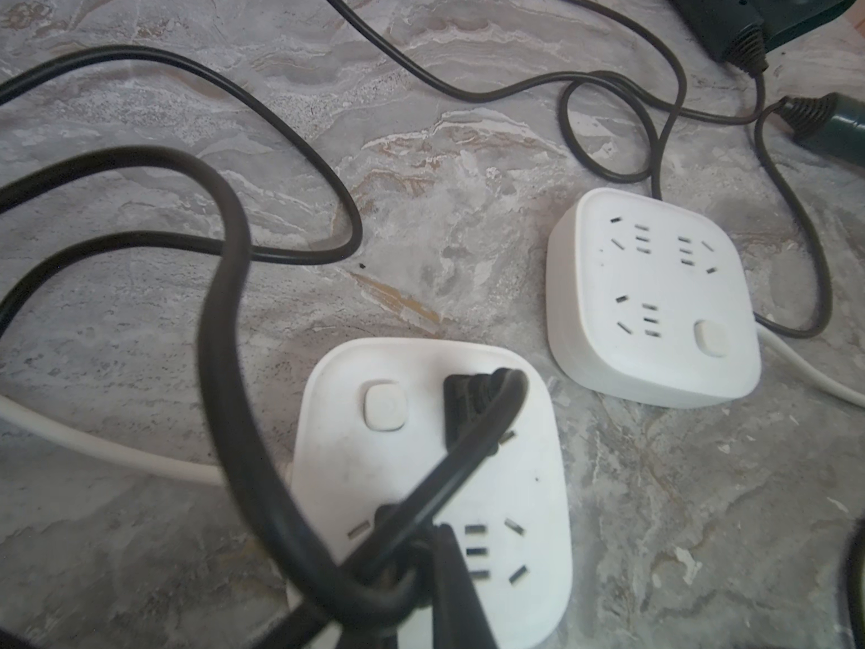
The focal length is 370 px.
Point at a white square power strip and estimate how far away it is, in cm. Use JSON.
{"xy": [653, 338], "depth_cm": 16.4}
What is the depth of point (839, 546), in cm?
18.4
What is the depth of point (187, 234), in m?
0.167
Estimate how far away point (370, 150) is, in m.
0.204
